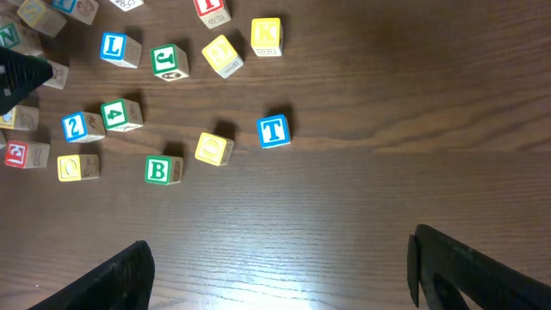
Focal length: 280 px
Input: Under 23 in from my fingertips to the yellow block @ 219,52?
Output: yes
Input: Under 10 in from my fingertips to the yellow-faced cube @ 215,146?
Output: yes
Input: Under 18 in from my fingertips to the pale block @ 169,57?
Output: yes
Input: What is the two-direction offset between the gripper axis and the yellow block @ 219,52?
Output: 2.3 in left, 1.8 in up
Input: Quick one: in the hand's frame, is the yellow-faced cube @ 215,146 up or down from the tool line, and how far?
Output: 1.8 in down
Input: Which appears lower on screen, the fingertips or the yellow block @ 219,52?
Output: the fingertips
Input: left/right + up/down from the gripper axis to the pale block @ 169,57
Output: 4.6 in left, 1.6 in up
